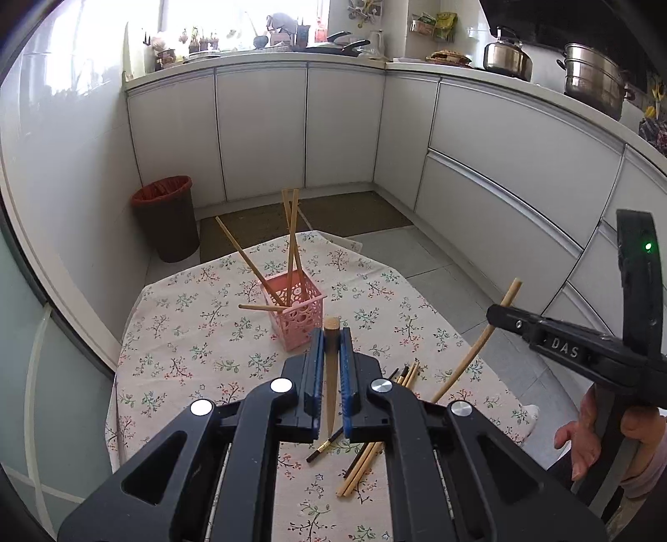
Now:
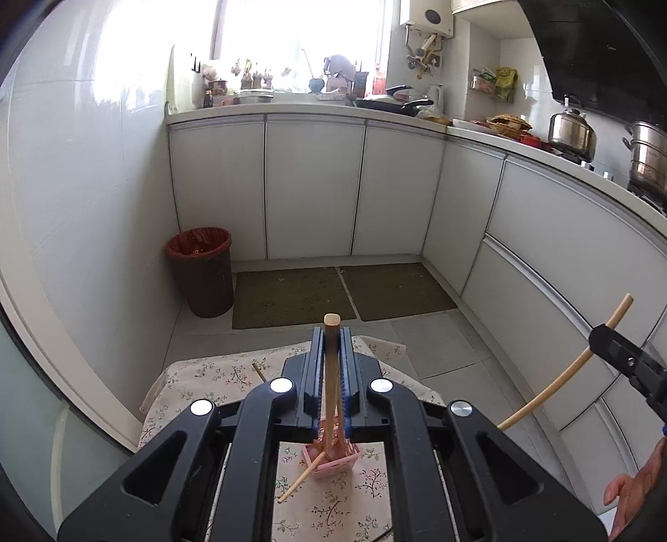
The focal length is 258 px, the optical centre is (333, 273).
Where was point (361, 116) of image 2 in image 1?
[303, 59]
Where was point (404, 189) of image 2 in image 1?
[349, 120]
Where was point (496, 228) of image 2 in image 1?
[437, 142]
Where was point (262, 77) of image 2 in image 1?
[208, 41]
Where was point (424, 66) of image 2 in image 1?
[364, 15]
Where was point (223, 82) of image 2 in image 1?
[172, 51]
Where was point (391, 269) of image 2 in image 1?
[345, 198]
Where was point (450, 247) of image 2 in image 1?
[398, 168]
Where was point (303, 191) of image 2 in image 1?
[254, 132]
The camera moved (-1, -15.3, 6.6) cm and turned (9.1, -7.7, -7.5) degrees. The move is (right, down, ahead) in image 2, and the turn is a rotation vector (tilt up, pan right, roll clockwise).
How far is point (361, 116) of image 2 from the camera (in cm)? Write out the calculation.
Same point in image 1: (303, 59)
Lens distortion: too large to triangulate
Depth ≈ 89.8 cm
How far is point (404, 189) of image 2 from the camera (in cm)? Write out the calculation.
Same point in image 1: (349, 120)
Lens distortion: too large to triangulate
Depth ≈ 112.9 cm
